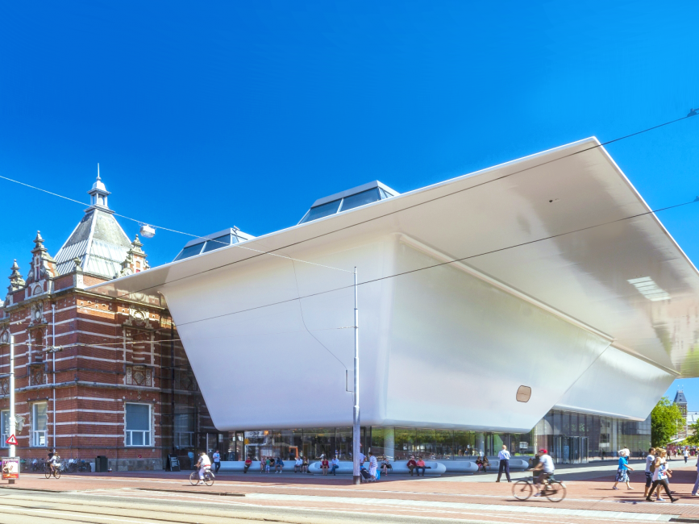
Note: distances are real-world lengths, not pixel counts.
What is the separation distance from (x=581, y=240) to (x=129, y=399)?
29.1m

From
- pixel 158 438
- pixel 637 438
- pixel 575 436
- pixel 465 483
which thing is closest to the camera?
pixel 465 483

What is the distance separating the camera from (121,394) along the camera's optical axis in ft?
135

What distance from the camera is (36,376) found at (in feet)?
134

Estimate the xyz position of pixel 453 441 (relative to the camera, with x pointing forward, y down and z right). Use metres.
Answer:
(36.39, 10.00, 5.80)

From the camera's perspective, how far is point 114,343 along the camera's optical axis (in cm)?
4124

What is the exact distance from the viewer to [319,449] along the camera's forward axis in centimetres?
3503

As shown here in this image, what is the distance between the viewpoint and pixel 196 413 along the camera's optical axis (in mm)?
45838

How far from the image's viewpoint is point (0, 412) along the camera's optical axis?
146 ft

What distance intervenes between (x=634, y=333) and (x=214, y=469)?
3289 cm

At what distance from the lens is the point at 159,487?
25.7 m

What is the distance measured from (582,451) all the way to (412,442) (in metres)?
27.3

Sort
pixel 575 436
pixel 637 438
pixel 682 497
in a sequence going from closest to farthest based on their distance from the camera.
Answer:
pixel 682 497, pixel 575 436, pixel 637 438

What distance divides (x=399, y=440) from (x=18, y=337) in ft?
86.2

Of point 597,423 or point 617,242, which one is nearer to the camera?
point 617,242

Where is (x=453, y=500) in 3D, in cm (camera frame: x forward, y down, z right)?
(1977, 722, 315)

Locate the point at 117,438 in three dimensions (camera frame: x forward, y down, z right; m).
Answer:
(40.39, 10.87, -14.26)

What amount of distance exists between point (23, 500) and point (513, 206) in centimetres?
1914

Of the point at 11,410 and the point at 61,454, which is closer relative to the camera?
the point at 11,410

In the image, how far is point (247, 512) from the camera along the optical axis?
1610cm

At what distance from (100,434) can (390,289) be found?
21.5 meters

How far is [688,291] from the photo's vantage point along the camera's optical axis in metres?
35.8

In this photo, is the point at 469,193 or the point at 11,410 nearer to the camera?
the point at 469,193
